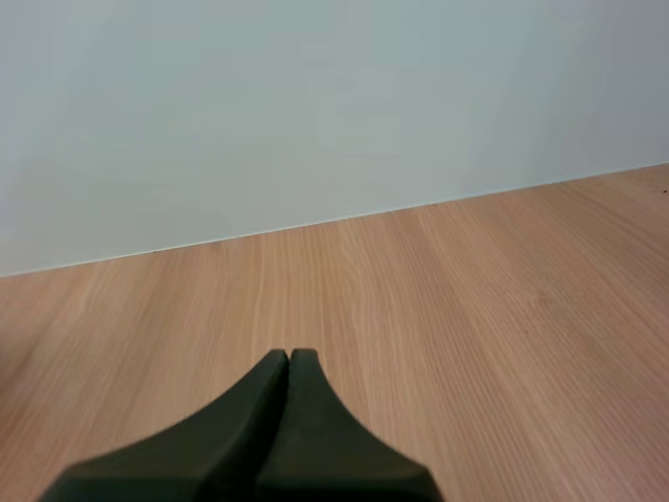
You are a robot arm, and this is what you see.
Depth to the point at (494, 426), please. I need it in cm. 22.7
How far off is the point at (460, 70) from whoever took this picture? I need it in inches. 14.3
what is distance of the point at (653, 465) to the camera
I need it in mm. 200
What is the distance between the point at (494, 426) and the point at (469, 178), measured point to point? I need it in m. 0.271
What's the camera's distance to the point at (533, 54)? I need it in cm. 36.2
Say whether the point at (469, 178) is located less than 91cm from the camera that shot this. Yes.
